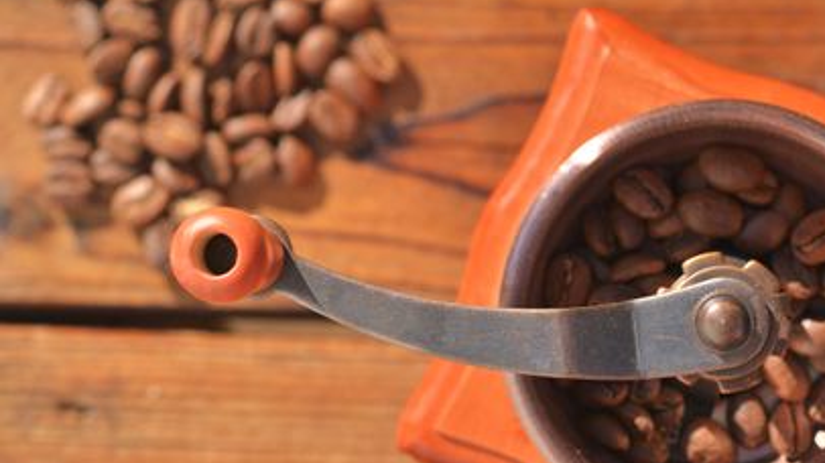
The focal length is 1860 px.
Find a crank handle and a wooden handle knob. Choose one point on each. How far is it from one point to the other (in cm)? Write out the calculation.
Crank handle: at (506, 336), depth ≈ 35.1 cm
Wooden handle knob: at (224, 256), depth ≈ 34.4 cm
Gap across the image ≈ 5.4 cm
Depth gap = 35.1 − 34.4 = 0.7 cm
Straight-line distance = √(gap across the image² + depth gap²) = √(5.4² + 0.7²) = 5.4 cm
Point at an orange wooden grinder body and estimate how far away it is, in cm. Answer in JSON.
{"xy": [484, 407], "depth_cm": 44.2}
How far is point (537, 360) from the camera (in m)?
0.35
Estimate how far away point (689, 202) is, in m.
0.41
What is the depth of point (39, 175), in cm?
48.3
